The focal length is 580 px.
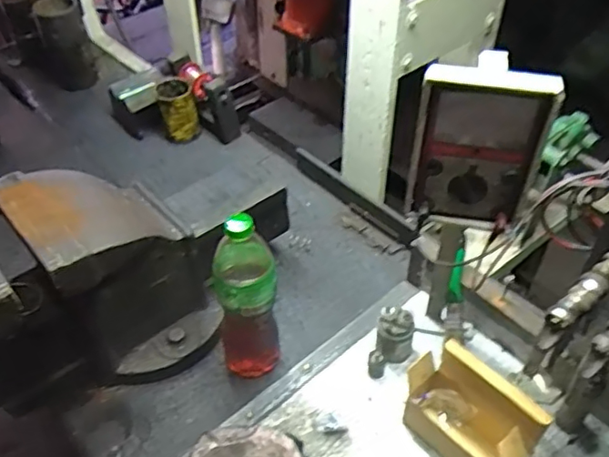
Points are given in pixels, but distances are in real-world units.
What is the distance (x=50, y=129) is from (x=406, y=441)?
3.086ft

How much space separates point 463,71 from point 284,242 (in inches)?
20.44

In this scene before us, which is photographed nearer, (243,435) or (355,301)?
(243,435)

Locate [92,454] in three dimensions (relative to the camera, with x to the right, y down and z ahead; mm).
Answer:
(-271, 290, 729)

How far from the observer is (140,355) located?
2.594ft

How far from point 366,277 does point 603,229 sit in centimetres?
42.9

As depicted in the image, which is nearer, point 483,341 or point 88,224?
point 88,224

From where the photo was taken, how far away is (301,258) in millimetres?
989

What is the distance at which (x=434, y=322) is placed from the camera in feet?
2.749

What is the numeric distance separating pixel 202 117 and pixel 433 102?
2.303 feet

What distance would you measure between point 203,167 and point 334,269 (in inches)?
13.36

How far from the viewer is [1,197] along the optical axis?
661 millimetres

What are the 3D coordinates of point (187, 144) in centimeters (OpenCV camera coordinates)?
(-24.3, -17.4, 118.4)

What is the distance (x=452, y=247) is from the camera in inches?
30.33

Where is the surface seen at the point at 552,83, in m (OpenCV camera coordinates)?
(0.223, -0.131, 0.524)

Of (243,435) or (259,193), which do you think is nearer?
(243,435)

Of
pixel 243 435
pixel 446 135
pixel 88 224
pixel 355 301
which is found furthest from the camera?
pixel 355 301

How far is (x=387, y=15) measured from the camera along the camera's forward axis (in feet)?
3.096

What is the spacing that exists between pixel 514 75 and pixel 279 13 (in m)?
0.944

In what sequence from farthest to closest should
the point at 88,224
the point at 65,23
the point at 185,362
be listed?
1. the point at 65,23
2. the point at 185,362
3. the point at 88,224

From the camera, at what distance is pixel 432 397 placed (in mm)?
724

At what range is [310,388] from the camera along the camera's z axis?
0.770m

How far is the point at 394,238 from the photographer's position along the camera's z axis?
0.992 metres
